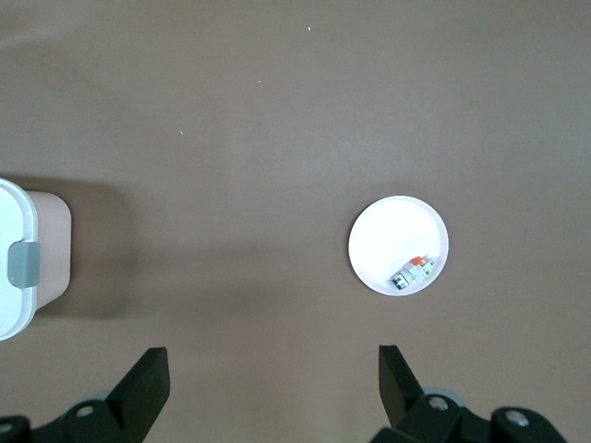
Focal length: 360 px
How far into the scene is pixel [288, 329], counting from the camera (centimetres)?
The depth is 67.6 centimetres.
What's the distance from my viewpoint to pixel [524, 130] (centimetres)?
Its depth is about 65.5 centimetres.
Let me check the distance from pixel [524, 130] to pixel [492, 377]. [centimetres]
Around 47.8 centimetres.
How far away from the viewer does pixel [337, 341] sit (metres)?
The depth is 0.680 metres.
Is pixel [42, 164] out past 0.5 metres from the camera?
yes
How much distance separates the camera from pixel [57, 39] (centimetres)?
Approximately 62.2 centimetres.
